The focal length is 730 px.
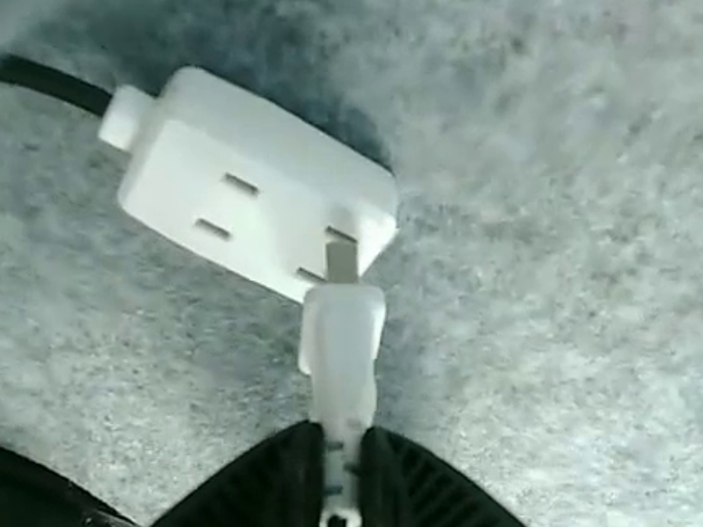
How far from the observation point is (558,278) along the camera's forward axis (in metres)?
0.170

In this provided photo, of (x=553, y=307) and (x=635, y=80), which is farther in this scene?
(x=553, y=307)

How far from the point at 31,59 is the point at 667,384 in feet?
0.541

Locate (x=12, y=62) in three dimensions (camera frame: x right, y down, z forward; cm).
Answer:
(-6.2, -3.7, 14.3)

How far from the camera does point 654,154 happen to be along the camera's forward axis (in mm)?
150

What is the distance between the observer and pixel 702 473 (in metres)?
0.209

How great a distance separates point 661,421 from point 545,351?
1.73 inches

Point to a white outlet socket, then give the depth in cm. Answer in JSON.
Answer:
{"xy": [256, 185], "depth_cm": 14.0}

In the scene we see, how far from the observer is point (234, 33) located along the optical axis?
141mm

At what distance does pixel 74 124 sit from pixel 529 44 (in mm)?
91

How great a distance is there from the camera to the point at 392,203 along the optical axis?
0.148 metres

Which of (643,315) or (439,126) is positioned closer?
(439,126)

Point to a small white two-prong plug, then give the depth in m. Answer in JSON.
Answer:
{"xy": [343, 345], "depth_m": 0.133}

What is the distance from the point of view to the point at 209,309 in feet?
0.593

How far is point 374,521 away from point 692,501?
14.9cm

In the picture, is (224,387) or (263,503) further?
(224,387)

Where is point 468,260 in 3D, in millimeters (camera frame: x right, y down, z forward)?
(27, -1, 168)

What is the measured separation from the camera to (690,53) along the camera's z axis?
137 millimetres

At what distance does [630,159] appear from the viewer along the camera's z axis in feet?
0.494
